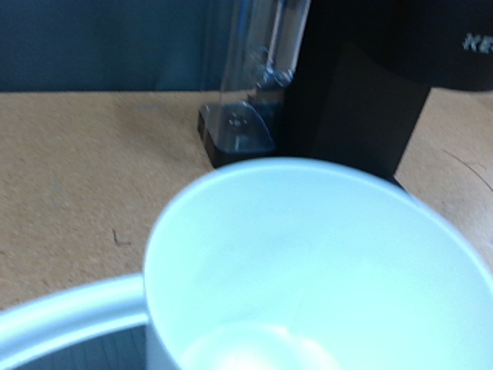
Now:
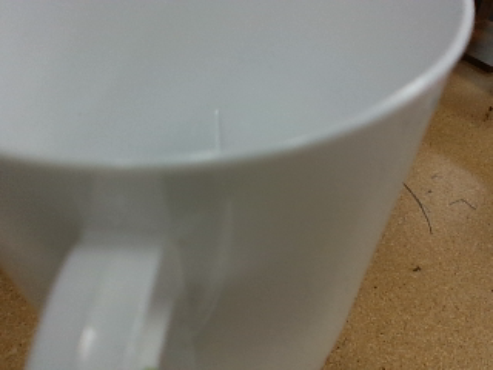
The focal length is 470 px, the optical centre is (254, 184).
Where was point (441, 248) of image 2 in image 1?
out of view
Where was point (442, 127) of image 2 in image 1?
out of view
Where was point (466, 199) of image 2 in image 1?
out of view
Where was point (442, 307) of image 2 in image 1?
out of view
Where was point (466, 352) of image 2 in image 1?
out of view
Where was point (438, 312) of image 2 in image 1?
out of view
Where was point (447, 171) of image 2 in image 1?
out of view
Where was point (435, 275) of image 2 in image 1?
out of view
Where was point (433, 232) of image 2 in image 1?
out of view
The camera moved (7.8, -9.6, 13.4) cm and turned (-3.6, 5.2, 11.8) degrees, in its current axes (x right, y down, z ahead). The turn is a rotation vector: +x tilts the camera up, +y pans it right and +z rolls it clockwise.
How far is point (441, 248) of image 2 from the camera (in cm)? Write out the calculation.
Match in image 1: out of view, so can't triangulate
Estimated depth ≈ 44.5 cm
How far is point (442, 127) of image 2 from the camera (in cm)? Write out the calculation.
Match in image 1: out of view, so can't triangulate
Estimated depth ≈ 61.4 cm
